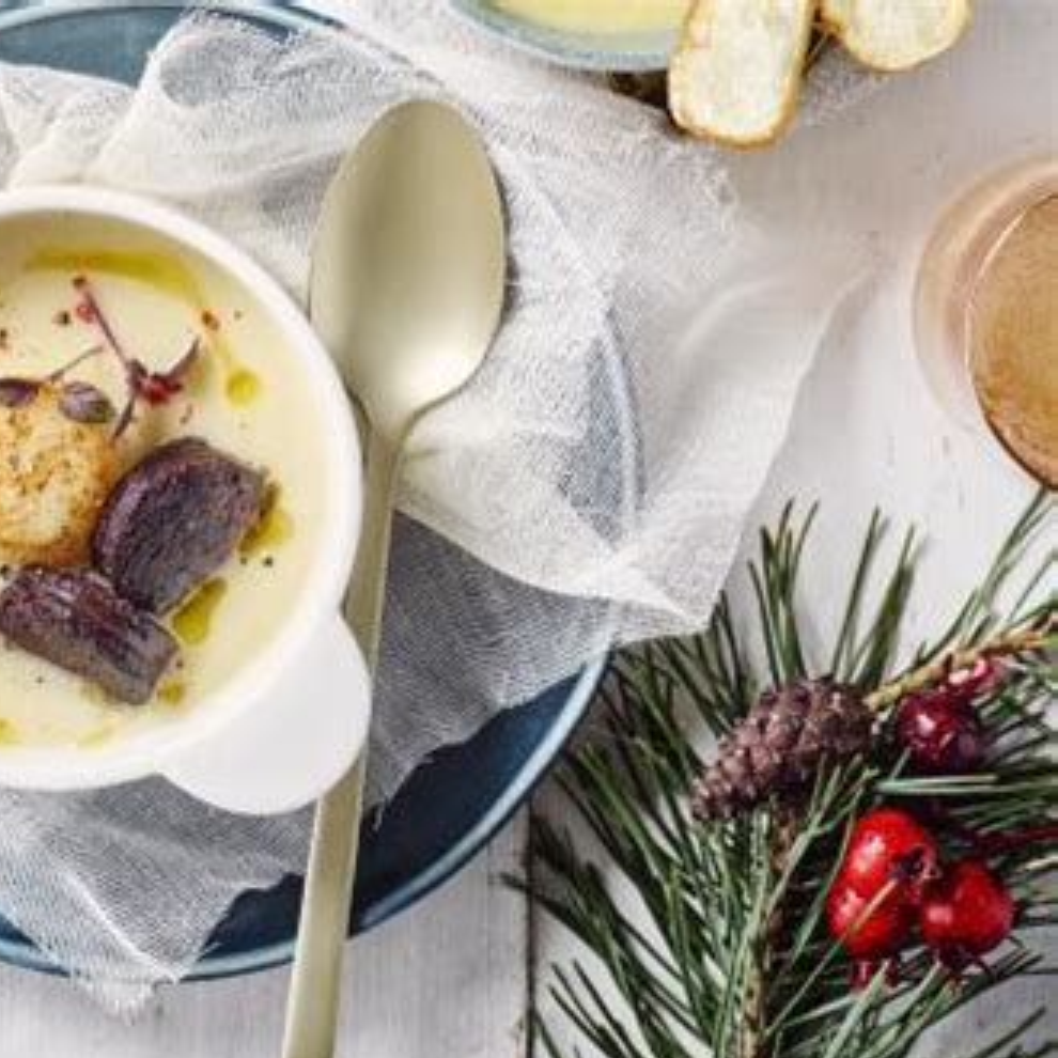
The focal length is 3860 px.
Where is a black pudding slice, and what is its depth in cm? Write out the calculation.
Pixel: (84, 629)
Opposite edges: (4, 588), (165, 668)
Apparent size = sqrt((165 - 4)^2 + (668 - 588)^2) = 180 px
Physical size ≈ 3.5 cm
Depth = focal length * physical size / apparent size = 3860 * 3.5 / 180 = 75.1 cm
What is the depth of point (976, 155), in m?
0.83
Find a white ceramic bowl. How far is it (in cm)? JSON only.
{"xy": [216, 735], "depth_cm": 74.6}
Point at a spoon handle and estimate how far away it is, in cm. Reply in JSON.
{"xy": [341, 819], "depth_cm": 77.0}
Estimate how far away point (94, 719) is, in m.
0.76
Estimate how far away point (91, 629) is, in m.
0.75
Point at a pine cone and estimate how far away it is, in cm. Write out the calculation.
Pixel: (783, 748)
Opposite edges: (690, 809), (860, 697)
Apparent size = sqrt((860 - 690)^2 + (809 - 697)^2) = 204 px
Physical size ≈ 4.0 cm
Depth = focal length * physical size / apparent size = 3860 * 4.0 / 204 = 75.7 cm
